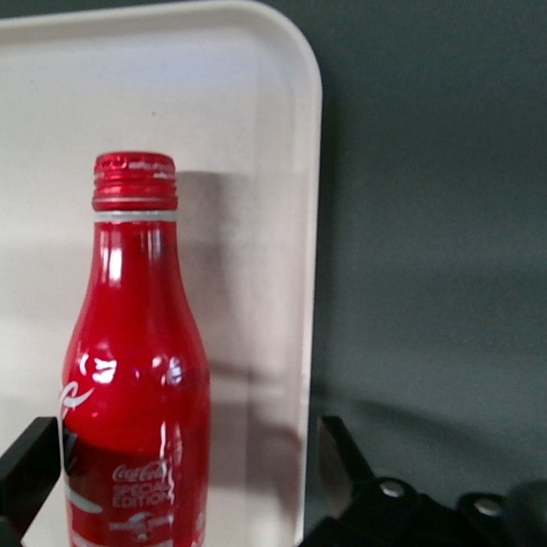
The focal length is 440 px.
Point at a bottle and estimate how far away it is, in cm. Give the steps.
Pixel: (136, 410)
Opposite edges: (68, 349), (202, 349)
Size in the image = 202 - 68 = 134 px
Real size: about 4.3 cm
Depth = focal length * real size / size in the image = 440 * 4.3 / 134 = 14.1 cm
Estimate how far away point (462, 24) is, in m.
0.154
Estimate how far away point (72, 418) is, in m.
0.134
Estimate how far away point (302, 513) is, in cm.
18.0
